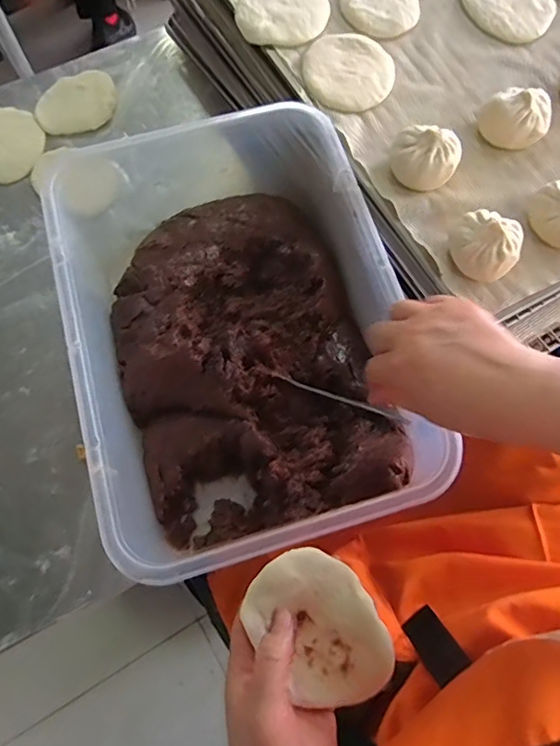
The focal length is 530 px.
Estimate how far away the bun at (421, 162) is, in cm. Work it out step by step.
Edge pixels: (388, 157), (461, 157)
Physical size: about 6.6 cm
Size in pixels = 461 - 388 = 73 px
Distance from the camera = focal length * physical size / size in pixels = 530 * 6.6 / 73 = 47.9 cm
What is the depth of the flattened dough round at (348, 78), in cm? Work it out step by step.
Edge pixels: (300, 73), (395, 73)
Physical size: about 9.4 cm
Size in pixels = 395 - 300 = 95 px
Distance from the camera = focal length * physical size / size in pixels = 530 * 9.4 / 95 = 52.4 cm
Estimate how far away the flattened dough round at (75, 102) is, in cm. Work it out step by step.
Edge pixels: (36, 104), (116, 103)
Physical size: about 9.7 cm
Size in pixels = sqrt((116 - 36)^2 + (104 - 103)^2) = 80 px
Distance from the camera = focal length * physical size / size in pixels = 530 * 9.7 / 80 = 64.3 cm
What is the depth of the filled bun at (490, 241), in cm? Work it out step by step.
Edge pixels: (448, 246), (522, 246)
Physical size: about 6.2 cm
Size in pixels = 522 - 448 = 74 px
Distance from the camera = focal length * physical size / size in pixels = 530 * 6.2 / 74 = 44.4 cm
